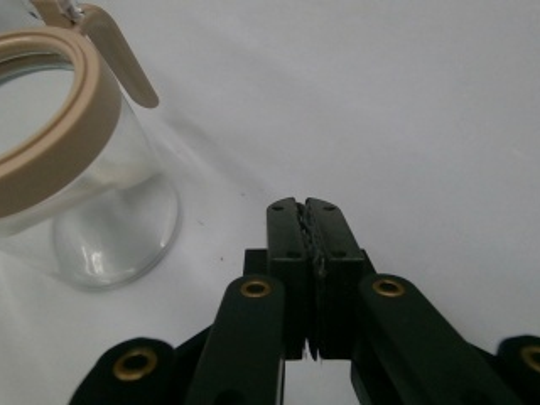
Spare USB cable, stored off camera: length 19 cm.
Say the depth of the surface at x=289, y=194. Answer in cm.
=> approx. 19.9 centimeters
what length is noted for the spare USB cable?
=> 19 cm
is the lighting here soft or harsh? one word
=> Soft
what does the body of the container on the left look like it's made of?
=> It looks like clear plastic or glass.
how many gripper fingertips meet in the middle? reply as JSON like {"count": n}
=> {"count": 2}
Check whether the surface at x=456, y=189 lies at a greater depth than the jar at x=39, y=159. Reply YES or NO.
=> YES
